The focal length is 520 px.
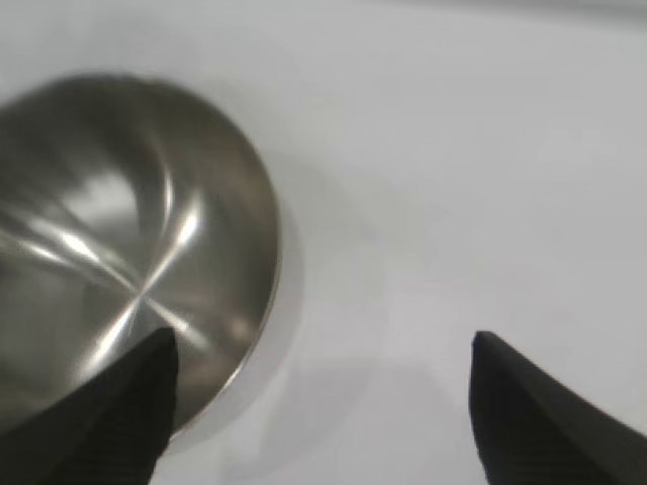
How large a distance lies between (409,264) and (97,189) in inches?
9.50

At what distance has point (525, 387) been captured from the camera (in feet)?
0.310

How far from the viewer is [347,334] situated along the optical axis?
36.6 cm

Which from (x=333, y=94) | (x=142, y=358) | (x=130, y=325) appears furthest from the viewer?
(x=333, y=94)

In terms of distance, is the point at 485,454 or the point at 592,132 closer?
the point at 485,454

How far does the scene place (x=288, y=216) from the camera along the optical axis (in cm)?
40.9

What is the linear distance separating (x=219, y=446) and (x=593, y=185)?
1.086 feet

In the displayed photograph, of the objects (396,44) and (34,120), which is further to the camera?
(396,44)

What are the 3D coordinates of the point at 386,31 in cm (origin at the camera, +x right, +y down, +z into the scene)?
(5.6, -18.8, 48.9)

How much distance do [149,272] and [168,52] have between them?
0.738 feet

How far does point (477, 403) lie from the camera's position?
0.382ft

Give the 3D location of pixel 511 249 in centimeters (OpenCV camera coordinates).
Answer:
(13.6, 1.3, 38.5)

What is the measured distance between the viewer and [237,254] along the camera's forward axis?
37.8 centimetres

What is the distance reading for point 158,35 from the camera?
50.6 centimetres

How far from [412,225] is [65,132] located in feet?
0.876

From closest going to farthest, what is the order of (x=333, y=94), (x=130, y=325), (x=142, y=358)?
(x=142, y=358)
(x=130, y=325)
(x=333, y=94)

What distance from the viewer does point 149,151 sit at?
390 millimetres

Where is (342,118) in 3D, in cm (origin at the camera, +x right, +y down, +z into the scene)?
(1.3, -9.7, 44.5)

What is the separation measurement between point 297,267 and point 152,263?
0.368ft

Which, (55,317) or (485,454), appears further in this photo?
(55,317)

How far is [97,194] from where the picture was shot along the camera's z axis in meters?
0.395

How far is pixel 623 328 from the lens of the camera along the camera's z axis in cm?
35.5

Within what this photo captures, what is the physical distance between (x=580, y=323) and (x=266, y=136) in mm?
282
